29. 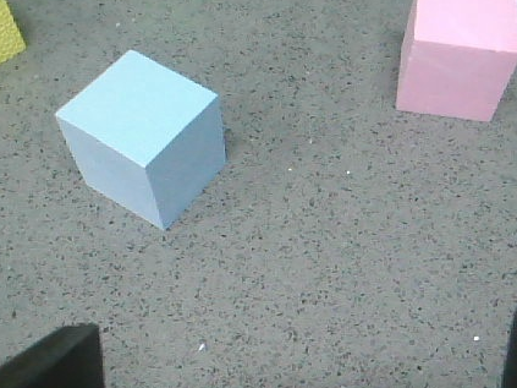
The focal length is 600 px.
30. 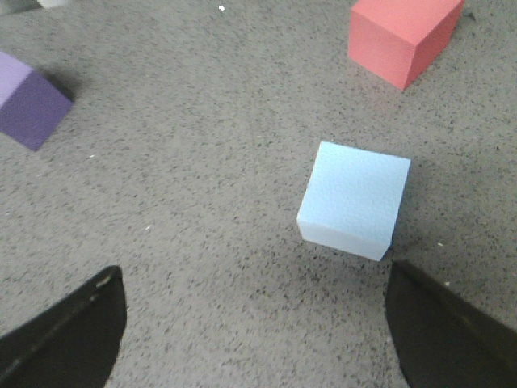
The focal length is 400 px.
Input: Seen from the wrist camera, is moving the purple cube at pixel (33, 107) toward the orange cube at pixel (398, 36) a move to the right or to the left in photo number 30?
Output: right
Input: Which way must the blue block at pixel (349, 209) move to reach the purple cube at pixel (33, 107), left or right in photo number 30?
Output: left
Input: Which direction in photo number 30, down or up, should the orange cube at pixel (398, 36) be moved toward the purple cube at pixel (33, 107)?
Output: down
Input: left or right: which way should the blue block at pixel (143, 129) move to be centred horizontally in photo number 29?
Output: right
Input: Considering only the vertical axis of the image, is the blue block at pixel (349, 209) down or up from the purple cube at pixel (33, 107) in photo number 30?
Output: down
